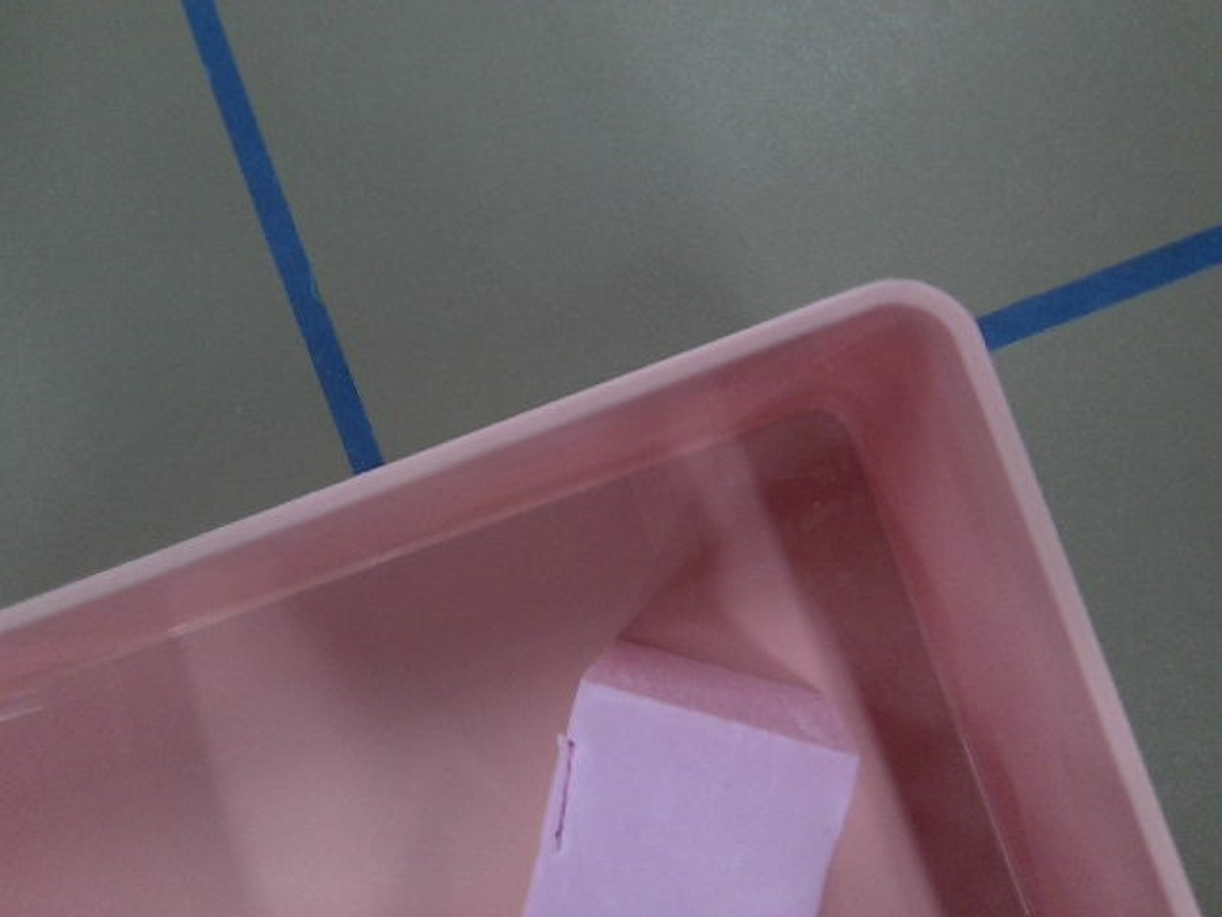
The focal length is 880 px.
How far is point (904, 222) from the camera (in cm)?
24.7
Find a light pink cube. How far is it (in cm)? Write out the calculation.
Pixel: (701, 784)
Edges: (556, 775), (838, 834)
Size in the image = sqrt((838 - 556)^2 + (834 - 775)^2) = 288 px
True size: about 5.7 cm
Depth = focal length * true size / size in the image = 880 * 5.7 / 288 = 17.4 cm
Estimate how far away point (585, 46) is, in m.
0.261
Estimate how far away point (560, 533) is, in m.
0.255
